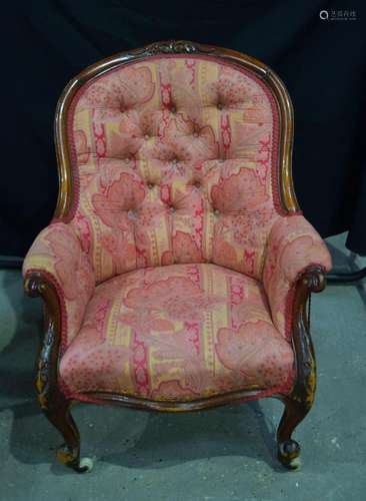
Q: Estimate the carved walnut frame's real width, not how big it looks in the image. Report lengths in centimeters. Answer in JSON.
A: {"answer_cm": 67}
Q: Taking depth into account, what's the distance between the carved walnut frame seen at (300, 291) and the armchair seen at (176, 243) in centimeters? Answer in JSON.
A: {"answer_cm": 44}
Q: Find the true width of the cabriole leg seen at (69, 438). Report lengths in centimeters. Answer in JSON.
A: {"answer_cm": 7}
